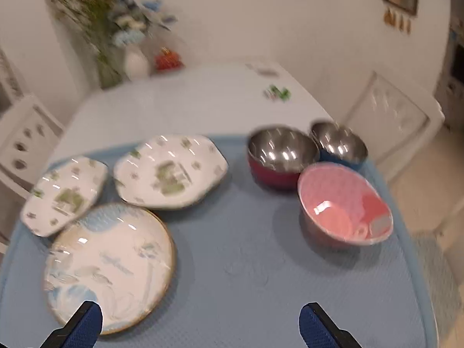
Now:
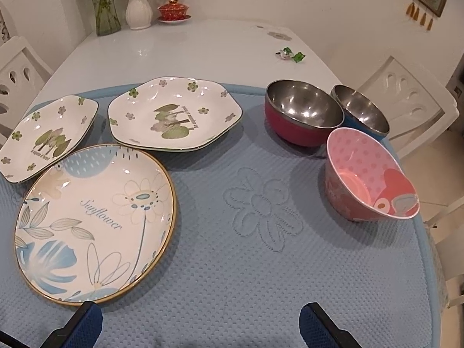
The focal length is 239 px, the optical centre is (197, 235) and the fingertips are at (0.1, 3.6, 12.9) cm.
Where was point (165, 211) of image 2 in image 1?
[166, 259]
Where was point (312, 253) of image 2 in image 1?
[294, 283]
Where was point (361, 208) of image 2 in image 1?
[331, 239]
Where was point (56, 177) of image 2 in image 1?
[76, 232]
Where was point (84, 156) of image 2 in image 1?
[98, 214]
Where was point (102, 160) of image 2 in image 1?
[113, 218]
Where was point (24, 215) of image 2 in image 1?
[52, 264]
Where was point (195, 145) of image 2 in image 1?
[189, 200]
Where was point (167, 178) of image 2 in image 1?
[166, 232]
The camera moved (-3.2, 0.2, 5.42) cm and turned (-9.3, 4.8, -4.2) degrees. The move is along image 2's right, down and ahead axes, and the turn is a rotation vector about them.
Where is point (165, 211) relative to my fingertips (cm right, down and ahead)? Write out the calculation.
Match in image 1: (166, 259)
Lens distortion: small
Without the rotation = (166, 259) rotated by (9.3, -4.8, 4.2) degrees = (145, 217)
Shift in x = 145 − 165 = -20 px
Pixels from centre = 145 − 197 = -52 px
Depth = (focal length × move right − pixels from centre × move ahead) / shift = (239 × (-3.2) − (-52) × 5.42) / (-20) = (-764.8 − (-281.84)) / (-20) = -482.96 / (-20) = 24.1 cm
Right of the camera = (x − centre x) × depth / focal length = (165 − 197) × 24.1 / 239 = -3.2 cm
Down from the camera = (y − centre y) × depth / focal length = (211 − 235) × 24.1 / 239 = -2.4 cm
Offset = (right, down, depth) − fingertips = (-3.2, -2.4, 24.1) − (0.1, 3.6, 12.9) = (-3.3, -6.0, 11.2) cm
Would closing now pinch that exact spot? no
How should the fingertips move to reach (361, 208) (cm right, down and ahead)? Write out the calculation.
Match in image 1: (331, 239)
Lens distortion: too large to triangulate
Depth ≈ 20.3 cm
Right of the camera ≈ 16.9 cm
Down from the camera ≈ -2.8 cm
Offset = (right, down, depth) − fingertips = (16.9, -2.8, 20.3) − (0.1, 3.6, 12.9) = (16.8, -6.4, 7.4) cm
Would closing now pinch that exact spot? no
